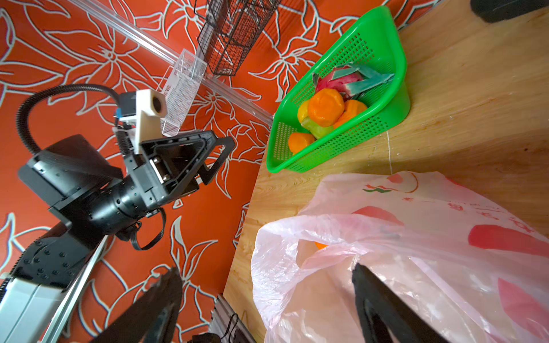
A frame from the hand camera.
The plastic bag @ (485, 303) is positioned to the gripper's right.
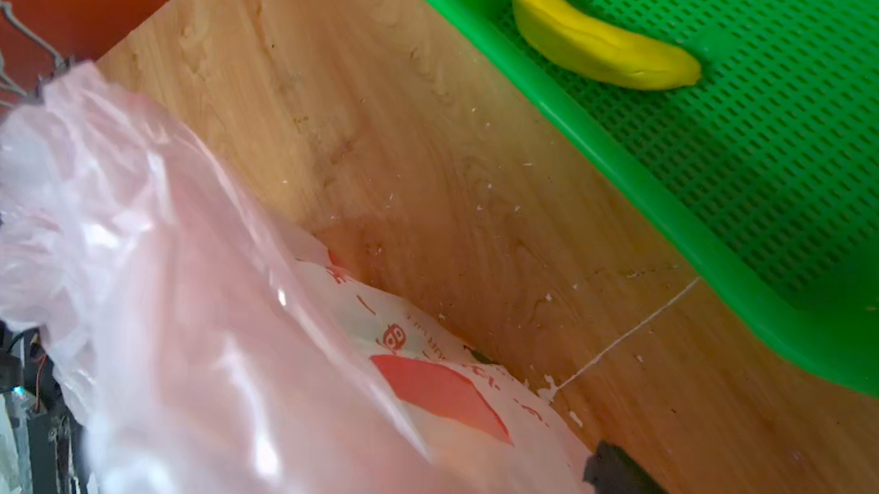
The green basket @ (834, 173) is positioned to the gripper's right.
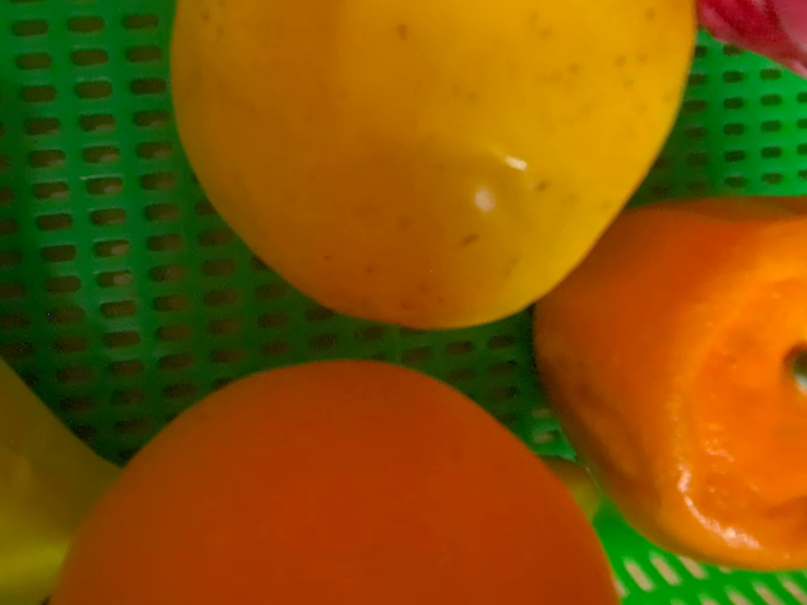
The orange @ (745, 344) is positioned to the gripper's right.
